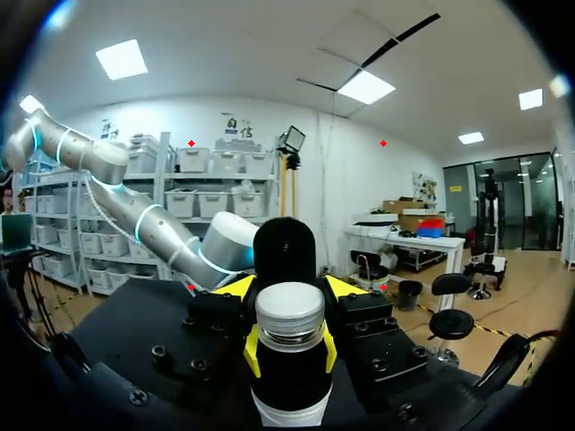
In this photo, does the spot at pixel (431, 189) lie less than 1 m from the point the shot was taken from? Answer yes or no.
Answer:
no
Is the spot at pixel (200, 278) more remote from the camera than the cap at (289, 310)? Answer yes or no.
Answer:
yes
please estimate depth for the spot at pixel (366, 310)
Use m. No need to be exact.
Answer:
The camera is 0.07 m from the spot at pixel (366, 310).
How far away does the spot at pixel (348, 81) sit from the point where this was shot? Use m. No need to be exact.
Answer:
I'd say 1.58 m.
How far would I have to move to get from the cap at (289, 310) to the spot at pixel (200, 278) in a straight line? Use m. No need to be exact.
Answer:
Around 0.30 m, point to point.
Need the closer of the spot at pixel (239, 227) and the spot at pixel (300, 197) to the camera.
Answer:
Should be the spot at pixel (239, 227).
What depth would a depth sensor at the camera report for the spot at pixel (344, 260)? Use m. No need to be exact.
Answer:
About 2.36 m.
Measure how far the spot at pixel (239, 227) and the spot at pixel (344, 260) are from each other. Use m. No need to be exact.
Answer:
2.24 m
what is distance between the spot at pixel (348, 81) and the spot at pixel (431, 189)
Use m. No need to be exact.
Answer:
It's about 2.72 m.
